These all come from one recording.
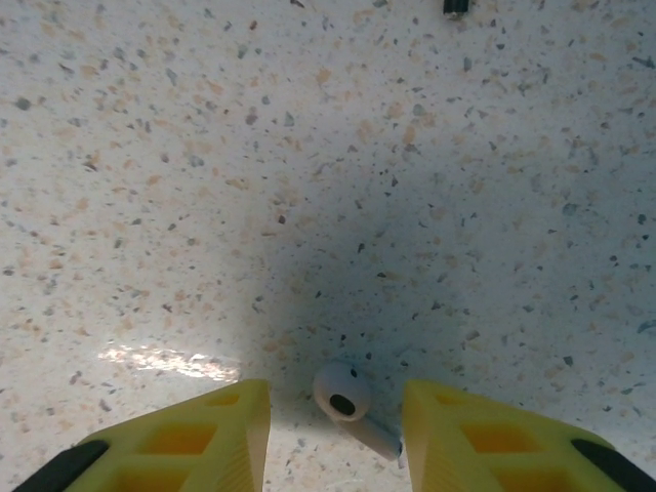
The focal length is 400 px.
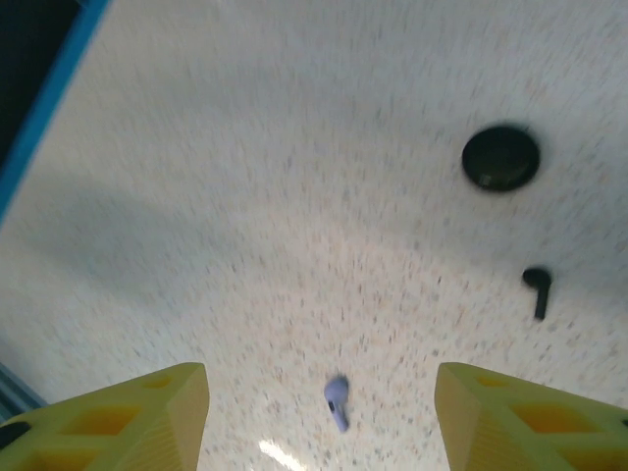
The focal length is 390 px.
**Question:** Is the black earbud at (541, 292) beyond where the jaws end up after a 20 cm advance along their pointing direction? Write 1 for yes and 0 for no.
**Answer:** 0

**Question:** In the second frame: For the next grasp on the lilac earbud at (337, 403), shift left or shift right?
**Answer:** The answer is right.

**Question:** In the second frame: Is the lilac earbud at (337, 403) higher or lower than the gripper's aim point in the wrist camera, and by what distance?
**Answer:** Approximately 14 cm down.

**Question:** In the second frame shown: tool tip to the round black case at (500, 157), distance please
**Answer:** Something like 22 cm.

